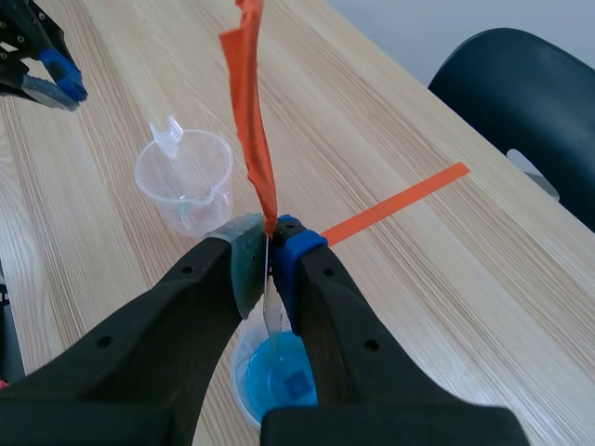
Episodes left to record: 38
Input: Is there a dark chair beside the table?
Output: Yes, part of a dark chair is visible at the upper right.
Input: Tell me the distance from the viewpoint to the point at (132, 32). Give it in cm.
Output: 60.0 cm
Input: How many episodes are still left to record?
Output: 38 episodes
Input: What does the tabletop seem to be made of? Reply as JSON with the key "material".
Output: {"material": "wood"}
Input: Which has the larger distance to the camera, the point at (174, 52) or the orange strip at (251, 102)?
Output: The point at (174, 52)
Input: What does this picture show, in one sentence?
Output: A black gripper holds an orange strip above a light wooden table with clear plastic cups on it, while part of another gripper shows at the upper left.
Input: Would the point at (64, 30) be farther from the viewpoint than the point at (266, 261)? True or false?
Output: True
